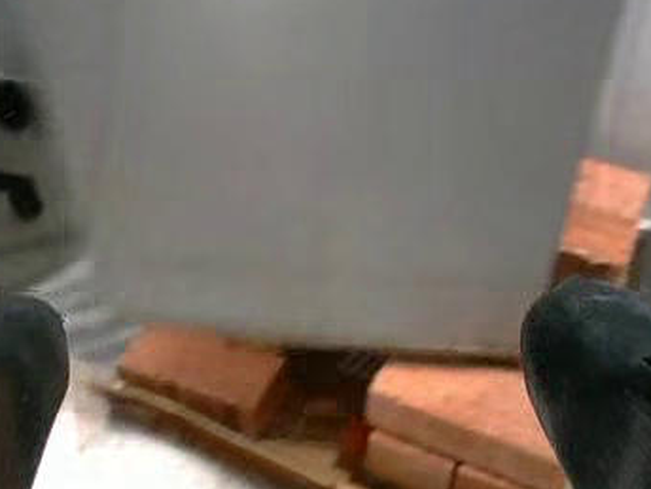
Q1. Let me know how far beyond the surface at [318, 457] the surface at [99, 357] sits along the viewing direction. (Unit: centimetres) Format: JSON
A1. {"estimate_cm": 14.1}

Q2. Let me know how far beyond the surface at [566, 457] the surface at [388, 364] sits along the viewing direction. (Unit: centimetres) Format: JSON
A2. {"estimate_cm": 71.4}

Q3. Let me know how far beyond the surface at [466, 469] the surface at [175, 361] sits along the viewing direction. (Unit: centimetres) Format: JSON
A3. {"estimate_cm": 17.8}

Q4. I want to know how far the surface at [508, 461] is from the camera. (Unit: centimetres) Format: JSON
A4. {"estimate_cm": 75.8}

Q5. Determine the distance from the surface at [508, 461] to the surface at [466, 469]. (Unit: centimetres) Format: JSON
A5. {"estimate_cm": 4.7}

Q6. I'm wondering how far the surface at [566, 457] is from the surface at [388, 364]. (Unit: centimetres) Format: JSON
A6. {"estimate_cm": 72.2}

